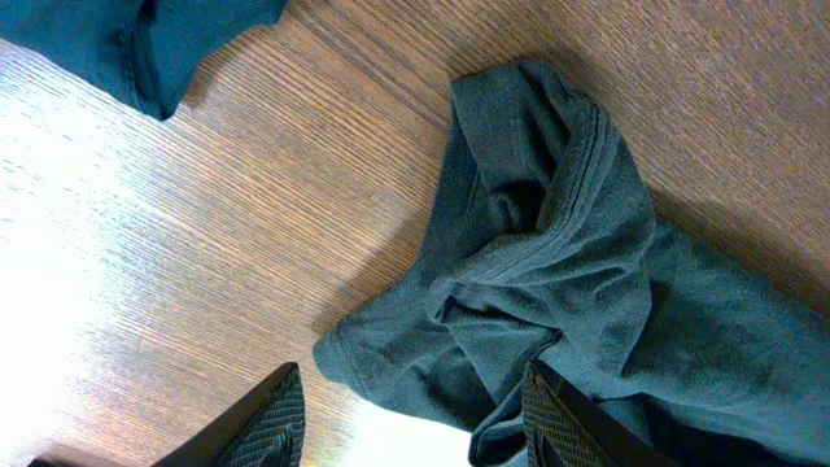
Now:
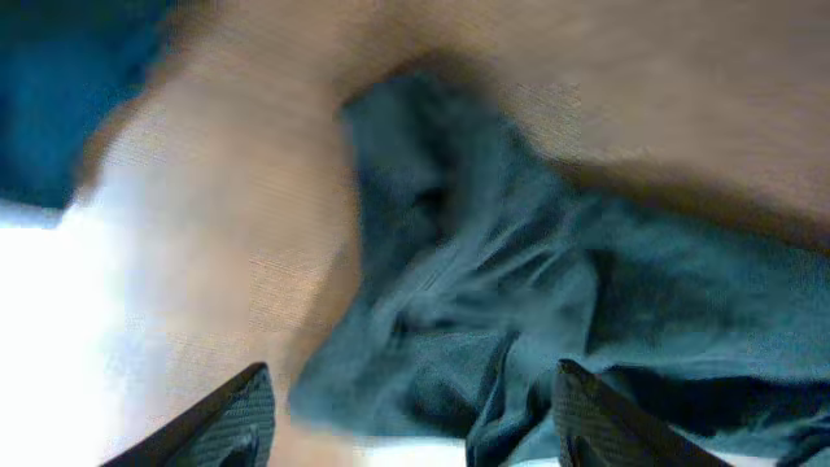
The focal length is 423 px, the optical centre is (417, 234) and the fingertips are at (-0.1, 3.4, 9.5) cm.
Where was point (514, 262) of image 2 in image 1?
[580, 271]
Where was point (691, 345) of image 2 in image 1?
[720, 395]
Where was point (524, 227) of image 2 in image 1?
[604, 239]
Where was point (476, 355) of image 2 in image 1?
[509, 348]
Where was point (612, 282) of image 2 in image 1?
[661, 314]
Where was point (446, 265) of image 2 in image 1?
[522, 256]
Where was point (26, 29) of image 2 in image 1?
out of view
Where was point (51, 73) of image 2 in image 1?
out of view
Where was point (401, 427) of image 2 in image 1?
[416, 404]
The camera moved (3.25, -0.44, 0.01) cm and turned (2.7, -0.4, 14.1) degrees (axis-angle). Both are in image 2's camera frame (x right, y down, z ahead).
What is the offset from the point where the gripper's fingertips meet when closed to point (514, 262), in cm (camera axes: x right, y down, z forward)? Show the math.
Same point in image 1: (580, 271)
Lens distortion: small
With the camera's turn undone = (580, 271) rotated by (-2.7, 0.4, -14.1) degrees = (590, 250)
Disparity in x = 590 − 514 = 76 px
Pixels from centre = 590 − 417 = 173 px
Depth = (focal length × move right − pixels from centre × move ahead) / disparity = (423 × 3.25 − 173 × 0.01) / 76 = (1374.75 − 1.73) / 76 = 1373.02 / 76 = 18.1 cm
Right of the camera = (x − centre x) × depth / focal length = (514 − 417) × 18.1 / 423 = 4.2 cm
Down from the camera = (y − centre y) × depth / focal length = (262 − 234) × 18.1 / 423 = 1.2 cm
Offset = (right, down, depth) − fingertips = (4.2, 1.2, 18.1) − (-0.1, 3.4, 9.5) = (4.3, -2.2, 8.6) cm
Would the fingertips close on that exact spot? no
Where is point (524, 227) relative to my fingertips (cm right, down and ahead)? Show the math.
Same point in image 1: (604, 239)
Lens distortion: small
With the camera's turn undone = (604, 239) rotated by (-2.7, 0.4, -14.1) degrees = (605, 213)
Disparity in x = 605 − 524 = 81 px
Pixels from centre = 605 − 417 = 188 px
Depth = (focal length × move right − pixels from centre × move ahead) / disparity = (423 × 3.25 − 188 × 0.01) / 81 = (1374.75 − 1.88) / 81 = 1372.87 / 81 = 16.9 cm
Right of the camera = (x − centre x) × depth / focal length = (524 − 417) × 16.9 / 423 = 4.3 cm
Down from the camera = (y − centre y) × depth / focal length = (227 − 234) × 16.9 / 423 = -0.3 cm
Offset = (right, down, depth) − fingertips = (4.3, -0.3, 16.9) − (-0.1, 3.4, 9.5) = (4.4, -3.7, 7.4) cm
Would the fingertips close on that exact spot? no
